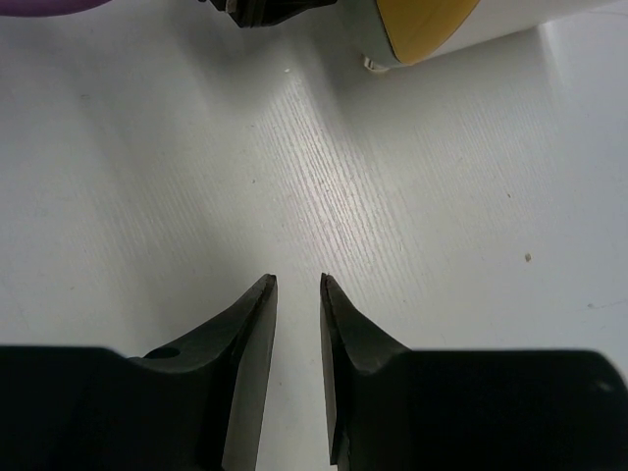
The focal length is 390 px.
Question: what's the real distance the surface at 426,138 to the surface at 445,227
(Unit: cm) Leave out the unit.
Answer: 7.4

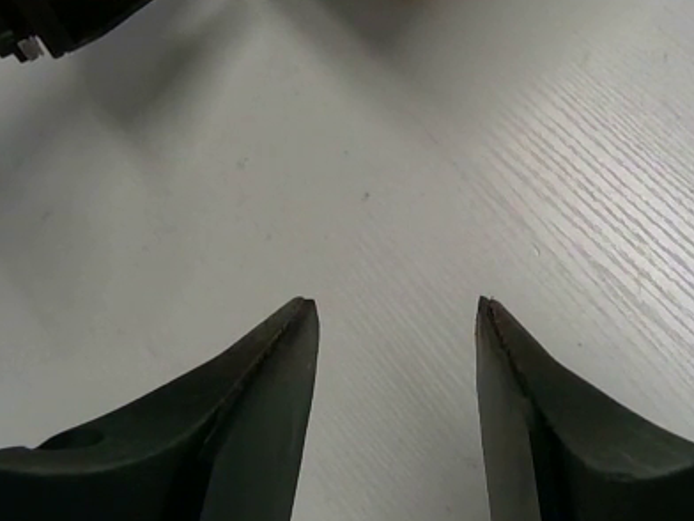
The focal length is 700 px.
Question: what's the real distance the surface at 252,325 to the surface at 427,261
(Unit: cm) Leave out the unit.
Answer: 9.2

